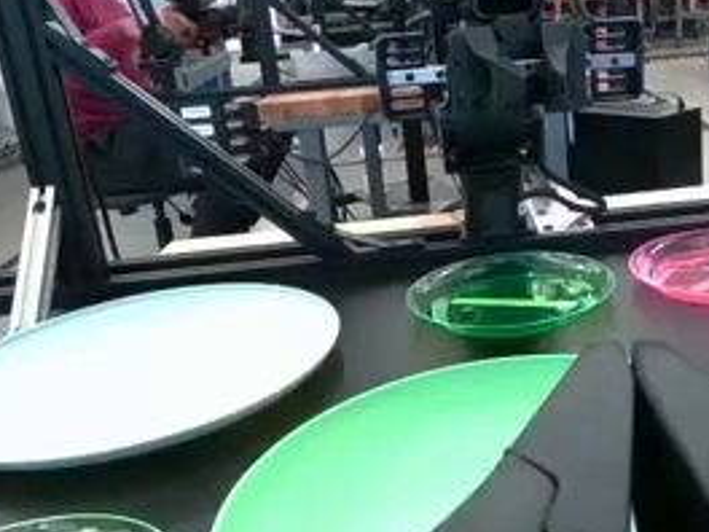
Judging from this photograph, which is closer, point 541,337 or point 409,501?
point 409,501

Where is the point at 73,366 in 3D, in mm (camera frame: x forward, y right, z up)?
(659, -189, -70)

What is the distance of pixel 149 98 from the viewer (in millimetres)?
800

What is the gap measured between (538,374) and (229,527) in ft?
0.584

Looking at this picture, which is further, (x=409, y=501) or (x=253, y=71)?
(x=253, y=71)

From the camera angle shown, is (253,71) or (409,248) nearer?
(409,248)

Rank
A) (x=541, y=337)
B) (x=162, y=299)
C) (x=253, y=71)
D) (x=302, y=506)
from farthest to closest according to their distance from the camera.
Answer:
(x=253, y=71) > (x=162, y=299) > (x=541, y=337) > (x=302, y=506)

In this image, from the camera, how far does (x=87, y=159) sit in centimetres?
80.2

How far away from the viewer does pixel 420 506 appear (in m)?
0.412

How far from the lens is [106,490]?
50.1 cm

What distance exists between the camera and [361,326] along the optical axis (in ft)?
2.159

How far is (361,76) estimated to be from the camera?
2.257 metres

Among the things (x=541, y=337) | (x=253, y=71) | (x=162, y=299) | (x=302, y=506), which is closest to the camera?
(x=302, y=506)

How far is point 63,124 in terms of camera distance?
0.768 m

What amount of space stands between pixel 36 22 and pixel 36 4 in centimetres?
1.4

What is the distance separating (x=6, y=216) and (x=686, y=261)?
4925 millimetres

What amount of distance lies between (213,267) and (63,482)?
12.98 inches

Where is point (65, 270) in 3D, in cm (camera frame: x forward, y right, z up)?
(79.6, -23.5, -0.3)

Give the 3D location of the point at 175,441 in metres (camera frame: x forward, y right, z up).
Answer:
(0.536, -0.099, -0.102)

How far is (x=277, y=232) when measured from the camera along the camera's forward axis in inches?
35.34

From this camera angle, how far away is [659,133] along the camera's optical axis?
2790 millimetres

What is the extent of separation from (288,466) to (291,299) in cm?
25.8

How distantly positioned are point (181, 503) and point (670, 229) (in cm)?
46.8
